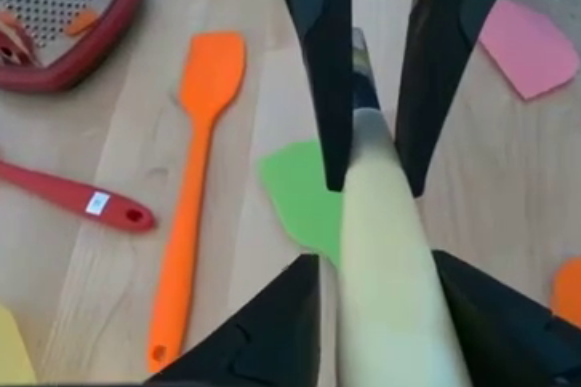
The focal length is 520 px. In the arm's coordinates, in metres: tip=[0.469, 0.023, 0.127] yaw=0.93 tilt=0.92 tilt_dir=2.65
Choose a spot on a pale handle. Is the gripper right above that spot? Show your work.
Pale handle: at (392, 327)
Going straight down, the gripper lands at: (366, 269)
Error right in the image ~ 0.006 m
Error up in the image ~ -0.019 m
Image right, in the arm's axes = (cos(yaw), sin(yaw)) = (cos(0.93), sin(0.93)) = (0.598, 0.802)
Image up, in the arm's axes = (-sin(yaw), cos(yaw)) = (-0.802, 0.598)
Move = error right * image right + error up * image up = 0.006 * (0.598, 0.802) + (-0.019) * (-0.802, 0.598) = (0.019, -0.007) m
New position = tip + move = (0.469, 0.023) + (0.019, -0.007) = (0.488, 0.016) m
Length of the move = sqrt(0.019**2 + (-0.007)**2) = 0.02025 m
Lined up (within 0.02 m)? 0.02025 >= 0.02, so no
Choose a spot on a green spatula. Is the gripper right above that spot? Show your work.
Green spatula: at (301, 199)
Going straight down, the gripper lands at: (366, 269)
Error right in the image ~ -0.043 m
Error up in the image ~ 0.090 m
Image right, in the arm's axes = (cos(yaw), sin(yaw)) = (cos(0.93), sin(0.93)) = (0.598, 0.802)
Image up, in the arm's axes = (-sin(yaw), cos(yaw)) = (-0.802, 0.598)
Move = error right * image right + error up * image up = -0.043 * (0.598, 0.802) + 0.090 * (-0.802, 0.598) = (-0.098, 0.019) m
New position = tip + move = (0.469, 0.023) + (-0.098, 0.019) = (0.371, 0.042) m
Length of the move = sqrt((-0.098)**2 + 0.019**2) = 0.100 m
Lined up (within 0.02 m)? 0.100 >= 0.02, so no
